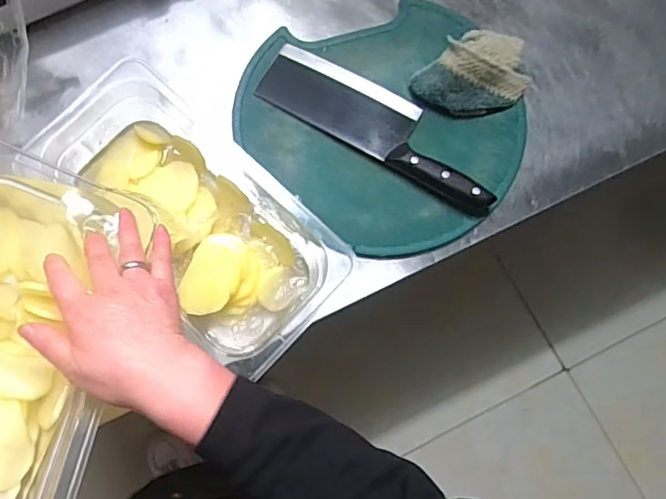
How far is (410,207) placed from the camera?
611mm

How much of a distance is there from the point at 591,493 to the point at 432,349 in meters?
0.564

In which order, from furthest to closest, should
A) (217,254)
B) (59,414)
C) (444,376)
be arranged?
(444,376) > (217,254) > (59,414)

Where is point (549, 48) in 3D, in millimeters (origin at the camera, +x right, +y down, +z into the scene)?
(253, -242, 694)

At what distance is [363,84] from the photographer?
0.633m

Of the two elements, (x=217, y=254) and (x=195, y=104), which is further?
(x=195, y=104)

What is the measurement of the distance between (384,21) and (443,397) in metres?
1.008

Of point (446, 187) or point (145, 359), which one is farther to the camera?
point (446, 187)

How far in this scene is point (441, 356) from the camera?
1.369 meters

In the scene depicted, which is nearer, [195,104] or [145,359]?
[145,359]

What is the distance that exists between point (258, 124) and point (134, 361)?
0.370 m

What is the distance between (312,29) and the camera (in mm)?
644

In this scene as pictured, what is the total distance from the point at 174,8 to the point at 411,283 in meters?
0.854

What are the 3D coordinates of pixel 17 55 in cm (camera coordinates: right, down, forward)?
(-34.5, -21.4, 50.9)

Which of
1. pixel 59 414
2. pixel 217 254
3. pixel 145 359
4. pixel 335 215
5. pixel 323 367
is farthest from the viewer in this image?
pixel 323 367

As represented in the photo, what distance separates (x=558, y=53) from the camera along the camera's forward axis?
27.34 inches

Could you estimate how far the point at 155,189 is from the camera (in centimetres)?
53.7

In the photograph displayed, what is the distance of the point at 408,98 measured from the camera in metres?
0.641

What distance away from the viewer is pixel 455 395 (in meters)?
1.403

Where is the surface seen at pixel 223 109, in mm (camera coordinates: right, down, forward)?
(-134, -169, 605)

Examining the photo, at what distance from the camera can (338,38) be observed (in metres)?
0.646

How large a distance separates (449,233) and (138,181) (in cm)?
35.6

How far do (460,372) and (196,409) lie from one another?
3.895ft
